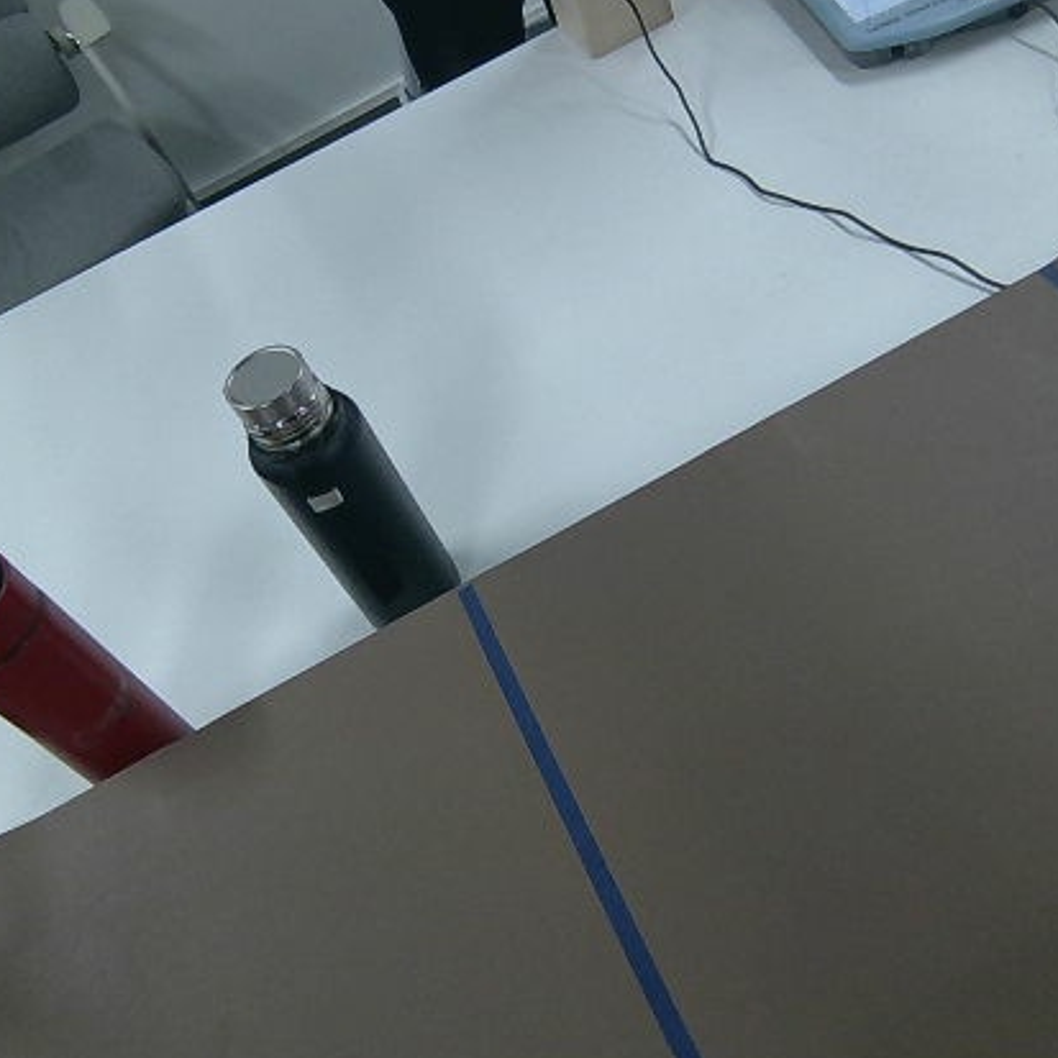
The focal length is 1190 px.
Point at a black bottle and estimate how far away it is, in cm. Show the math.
Position in the image: (321, 462)
Opposite edges: (287, 514), (383, 450)
Span in pixels = √((383 − 287)² + (514 − 450)²) = 115 px
Physical span ≈ 6.7 cm
Depth = focal length × physical span ÷ span in pixels = 1190 × 6.7 ÷ 115 = 69.3 cm
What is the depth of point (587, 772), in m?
0.603
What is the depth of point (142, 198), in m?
1.850
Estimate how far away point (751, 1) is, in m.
1.173
